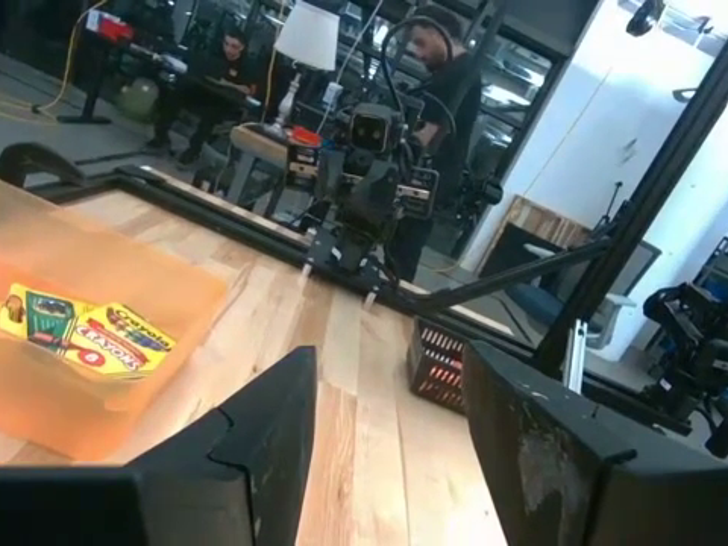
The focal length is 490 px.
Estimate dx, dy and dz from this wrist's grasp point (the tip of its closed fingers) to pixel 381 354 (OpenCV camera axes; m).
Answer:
(0.014, 0.079, 0.491)

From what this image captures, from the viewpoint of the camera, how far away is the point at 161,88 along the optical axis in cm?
415.1

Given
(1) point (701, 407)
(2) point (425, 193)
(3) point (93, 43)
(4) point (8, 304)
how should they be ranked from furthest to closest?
(3) point (93, 43), (1) point (701, 407), (2) point (425, 193), (4) point (8, 304)

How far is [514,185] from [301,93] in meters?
2.719

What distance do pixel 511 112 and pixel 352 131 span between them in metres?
4.060

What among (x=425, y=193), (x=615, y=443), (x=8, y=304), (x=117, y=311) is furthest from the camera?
(x=425, y=193)

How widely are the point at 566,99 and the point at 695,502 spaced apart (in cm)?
466.1

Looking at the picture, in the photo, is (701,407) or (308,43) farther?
(308,43)

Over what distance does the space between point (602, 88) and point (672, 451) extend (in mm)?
4746

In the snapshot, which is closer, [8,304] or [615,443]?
[615,443]

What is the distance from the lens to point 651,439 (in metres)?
0.065

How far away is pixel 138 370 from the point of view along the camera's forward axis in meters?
0.327

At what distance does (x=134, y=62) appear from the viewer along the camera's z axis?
4062mm

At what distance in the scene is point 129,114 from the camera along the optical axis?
434.1cm

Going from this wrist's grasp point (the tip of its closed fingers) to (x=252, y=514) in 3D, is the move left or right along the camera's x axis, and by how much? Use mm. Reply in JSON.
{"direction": "left", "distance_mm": 20}

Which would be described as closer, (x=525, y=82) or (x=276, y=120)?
(x=276, y=120)

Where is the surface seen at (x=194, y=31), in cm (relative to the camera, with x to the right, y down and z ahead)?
(-140.1, -200.0, 401.4)

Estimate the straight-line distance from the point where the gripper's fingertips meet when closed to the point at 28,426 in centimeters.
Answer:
25.7

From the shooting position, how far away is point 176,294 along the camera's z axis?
0.412m

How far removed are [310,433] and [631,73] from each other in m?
4.837

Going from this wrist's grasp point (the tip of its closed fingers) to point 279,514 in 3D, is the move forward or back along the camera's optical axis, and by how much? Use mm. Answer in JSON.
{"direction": "back", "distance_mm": 39}

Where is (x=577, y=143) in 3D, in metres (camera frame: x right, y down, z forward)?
(1.794, -1.093, 4.185)

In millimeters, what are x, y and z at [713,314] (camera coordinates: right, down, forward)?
(546, 65, 776)

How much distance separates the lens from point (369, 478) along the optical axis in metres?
0.378

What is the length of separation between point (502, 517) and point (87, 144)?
4.381 m

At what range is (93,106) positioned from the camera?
4.346 m

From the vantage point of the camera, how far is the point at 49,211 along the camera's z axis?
15.52 inches
